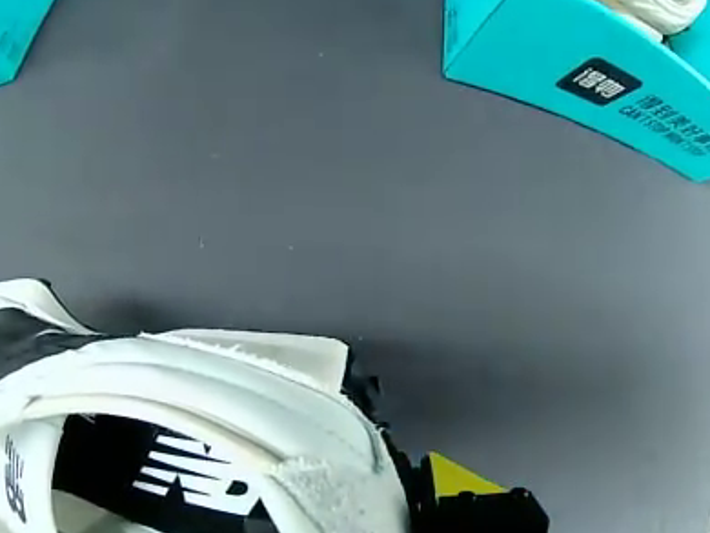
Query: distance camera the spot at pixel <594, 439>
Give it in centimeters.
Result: The camera is 29.0 centimeters from the spot at pixel <594, 439>.
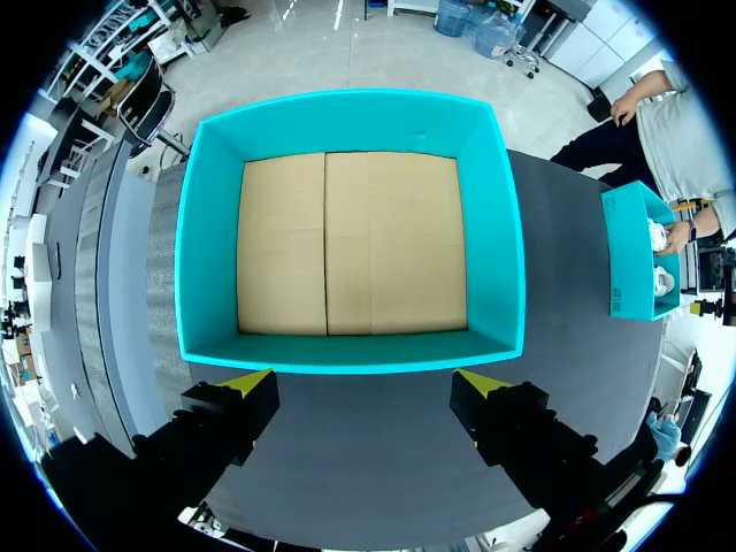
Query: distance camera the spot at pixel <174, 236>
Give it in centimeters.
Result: The camera is 34.9 centimeters from the spot at pixel <174, 236>.
